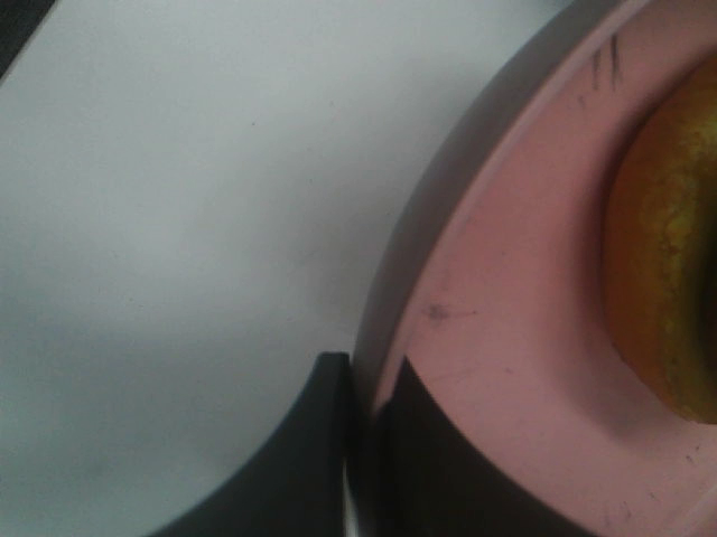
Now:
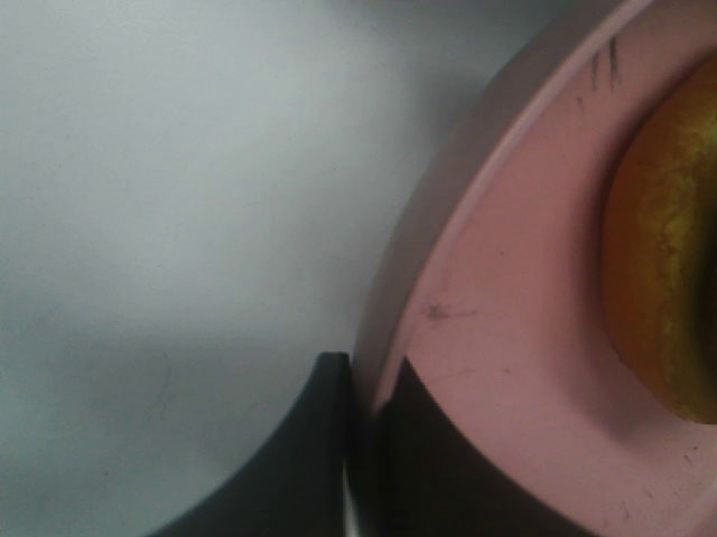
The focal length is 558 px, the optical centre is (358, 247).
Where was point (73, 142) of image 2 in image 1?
[348, 98]
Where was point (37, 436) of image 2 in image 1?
[306, 347]
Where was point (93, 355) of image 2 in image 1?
[347, 279]
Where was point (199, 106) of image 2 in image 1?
[434, 65]
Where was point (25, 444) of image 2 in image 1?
[297, 354]
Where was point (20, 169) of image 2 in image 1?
[312, 121]
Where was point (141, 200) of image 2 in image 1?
[389, 147]
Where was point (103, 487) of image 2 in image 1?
hidden
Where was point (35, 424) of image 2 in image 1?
[305, 337]
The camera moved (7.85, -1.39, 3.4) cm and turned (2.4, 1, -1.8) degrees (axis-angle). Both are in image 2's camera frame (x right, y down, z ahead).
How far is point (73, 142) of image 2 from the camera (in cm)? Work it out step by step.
Same point in image 1: (348, 98)
Lens distortion: small
Without the rotation = (348, 98) rotated by (-2.4, -1, 1.8) degrees = (343, 122)
Parallax in x = 343 - 73 = 270 px
Pixels from centre = 343 - 358 = -15 px
Depth = (focal length * move right - pixels from centre * move ahead) / parallax = (558 * 7.85 - (-15) * 3.4) / 270 = (4380.3 - (-51)) / 270 = 4431.3 / 270 = 16.4 cm
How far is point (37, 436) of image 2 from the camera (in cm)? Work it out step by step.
Same point in image 1: (306, 347)
Lens distortion: small
Without the rotation = (306, 347) rotated by (-2.4, -1, 1.8) degrees = (292, 370)
Parallax in x = 292 - 37 = 255 px
Pixels from centre = 292 - 358 = -66 px
Depth = (focal length * move right - pixels from centre * move ahead) / parallax = (558 * 7.85 - (-66) * 3.4) / 255 = (4380.3 - (-224.4)) / 255 = 4604.7 / 255 = 18.1 cm
